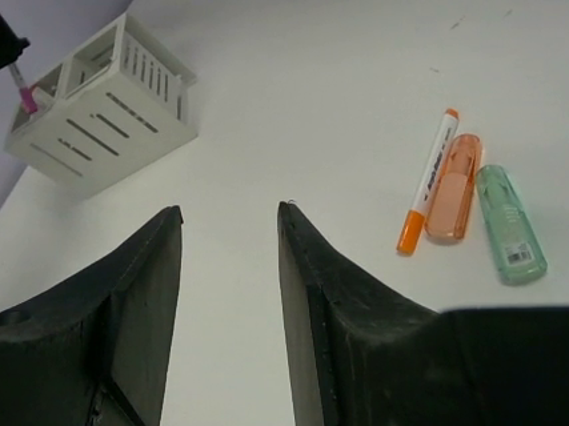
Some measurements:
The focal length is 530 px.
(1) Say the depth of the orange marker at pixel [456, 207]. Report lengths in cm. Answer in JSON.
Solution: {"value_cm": 36.2}
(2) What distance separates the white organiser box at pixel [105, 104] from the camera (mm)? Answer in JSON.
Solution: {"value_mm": 573}
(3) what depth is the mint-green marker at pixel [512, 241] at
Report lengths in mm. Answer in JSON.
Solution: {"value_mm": 325}
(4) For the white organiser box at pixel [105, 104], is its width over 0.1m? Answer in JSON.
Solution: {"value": true}
